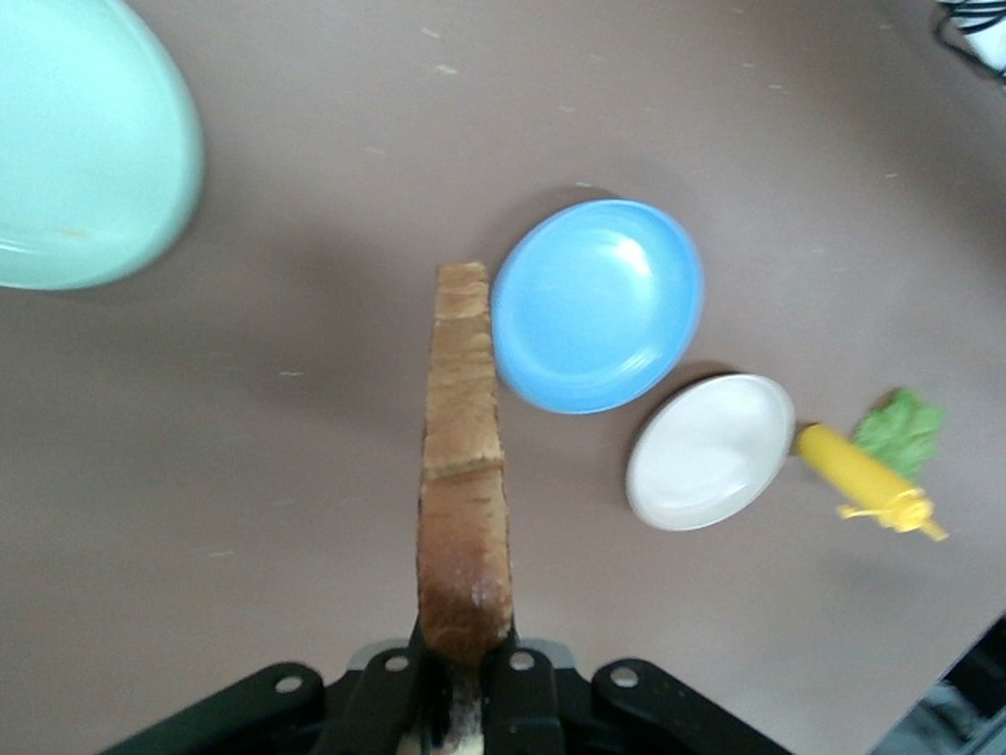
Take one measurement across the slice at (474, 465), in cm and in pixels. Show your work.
True span ≈ 1.7 cm
Edge pixels: (422, 465), (503, 465)
Apparent span = 503 - 422 = 81 px
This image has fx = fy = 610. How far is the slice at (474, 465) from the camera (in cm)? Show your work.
Depth = focal length × true span / apparent span = 610 × 1.7 / 81 = 12.8 cm
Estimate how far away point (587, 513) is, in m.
0.68
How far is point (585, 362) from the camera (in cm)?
56.8
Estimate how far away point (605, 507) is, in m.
0.69
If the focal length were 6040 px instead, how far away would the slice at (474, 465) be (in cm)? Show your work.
Depth = focal length × true span / apparent span = 6040 × 1.7 / 81 = 126.8 cm
